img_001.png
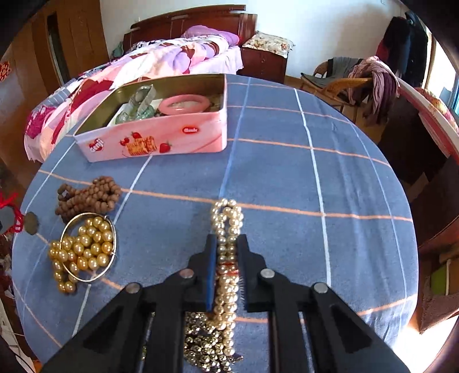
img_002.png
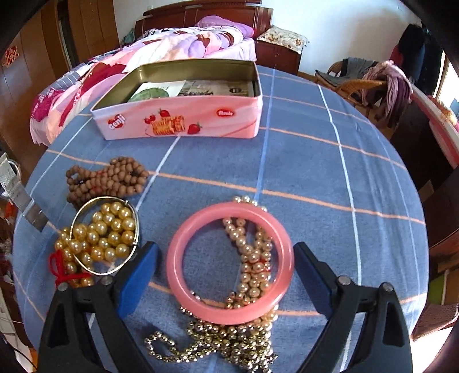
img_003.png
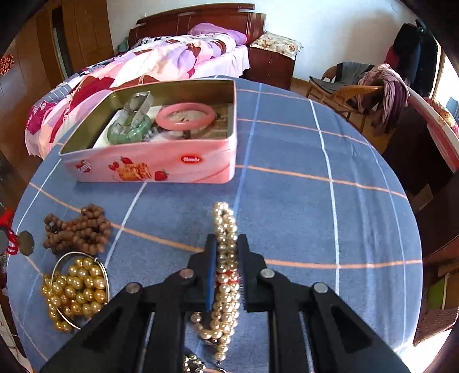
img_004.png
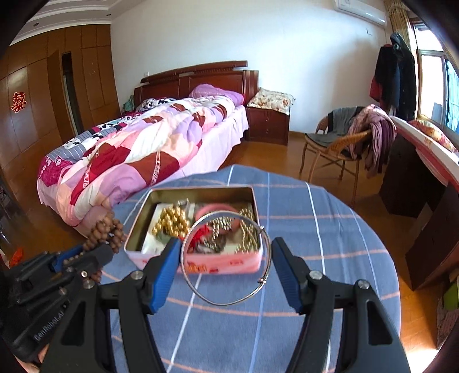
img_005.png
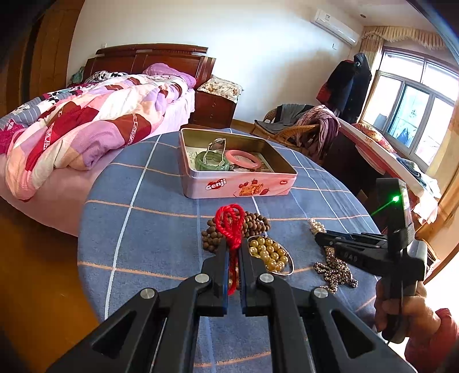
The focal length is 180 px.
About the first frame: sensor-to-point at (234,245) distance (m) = 0.114
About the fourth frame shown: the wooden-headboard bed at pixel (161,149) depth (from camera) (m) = 0.749
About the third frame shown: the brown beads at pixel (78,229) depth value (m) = 0.113
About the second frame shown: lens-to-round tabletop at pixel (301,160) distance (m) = 0.158
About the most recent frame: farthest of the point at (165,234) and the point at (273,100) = point at (273,100)
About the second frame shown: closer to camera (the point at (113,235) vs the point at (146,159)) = point at (113,235)
